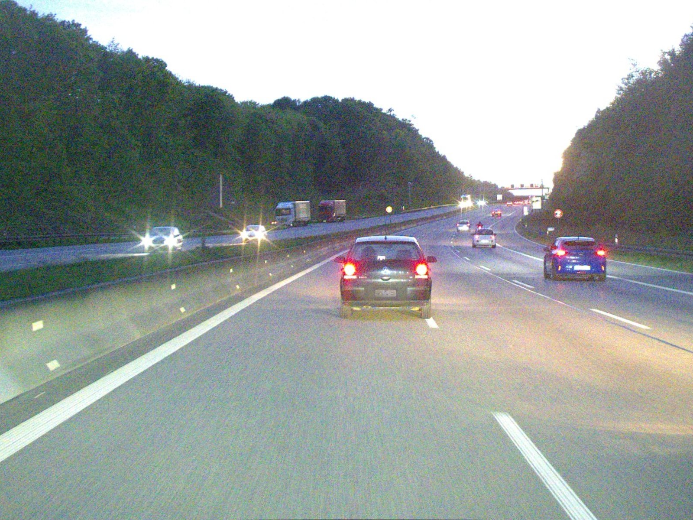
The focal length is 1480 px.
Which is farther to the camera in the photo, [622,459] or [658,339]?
[658,339]

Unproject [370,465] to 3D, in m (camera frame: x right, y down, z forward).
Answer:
(0.16, 1.33, 9.68)

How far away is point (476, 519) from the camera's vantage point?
25.8 ft

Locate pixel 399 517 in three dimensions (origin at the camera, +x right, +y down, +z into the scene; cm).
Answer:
(28, 136, 792)

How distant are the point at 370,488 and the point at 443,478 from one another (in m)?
0.61

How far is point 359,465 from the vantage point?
964cm

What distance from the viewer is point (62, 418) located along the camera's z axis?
466 inches

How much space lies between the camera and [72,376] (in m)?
14.9

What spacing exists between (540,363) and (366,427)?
6083 mm

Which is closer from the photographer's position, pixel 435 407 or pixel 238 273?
pixel 435 407

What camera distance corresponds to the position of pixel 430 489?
886 cm

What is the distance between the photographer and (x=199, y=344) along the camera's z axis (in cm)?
1944

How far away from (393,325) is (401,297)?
473 mm

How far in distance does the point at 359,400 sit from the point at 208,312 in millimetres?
13106

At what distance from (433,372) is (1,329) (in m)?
4.96

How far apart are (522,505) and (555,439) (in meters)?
2.73

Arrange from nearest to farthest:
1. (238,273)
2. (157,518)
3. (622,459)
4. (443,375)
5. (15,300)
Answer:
(157,518) → (622,459) → (15,300) → (443,375) → (238,273)

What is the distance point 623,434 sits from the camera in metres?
11.3

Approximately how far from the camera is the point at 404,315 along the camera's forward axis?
1044 inches

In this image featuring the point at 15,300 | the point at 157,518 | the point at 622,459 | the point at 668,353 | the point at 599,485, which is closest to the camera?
the point at 157,518

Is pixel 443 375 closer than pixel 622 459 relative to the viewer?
No

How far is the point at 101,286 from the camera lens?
59.1ft

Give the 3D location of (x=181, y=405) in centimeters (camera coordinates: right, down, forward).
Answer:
(-143, 125, 1283)
